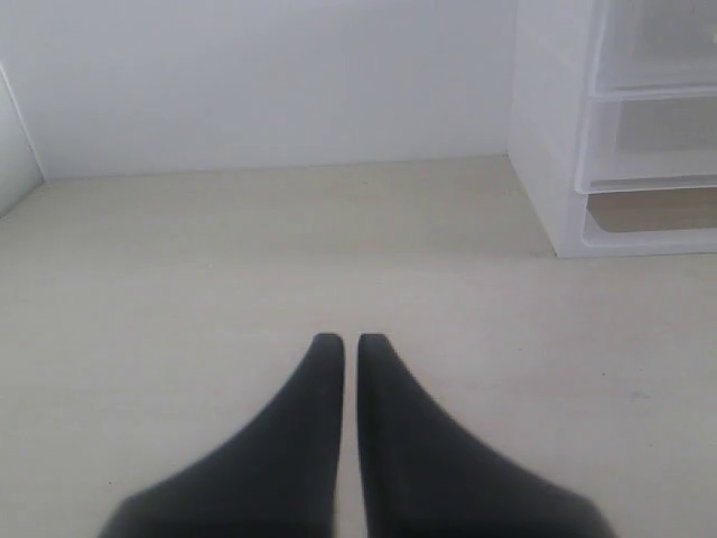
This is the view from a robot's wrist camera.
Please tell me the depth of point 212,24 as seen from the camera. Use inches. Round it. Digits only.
22
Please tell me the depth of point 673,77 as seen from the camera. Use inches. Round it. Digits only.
15
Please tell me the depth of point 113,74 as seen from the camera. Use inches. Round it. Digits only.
24
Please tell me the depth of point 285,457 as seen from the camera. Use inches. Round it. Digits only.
3
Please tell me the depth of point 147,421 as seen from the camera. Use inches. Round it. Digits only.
13
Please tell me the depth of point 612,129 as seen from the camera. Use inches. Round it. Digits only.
16
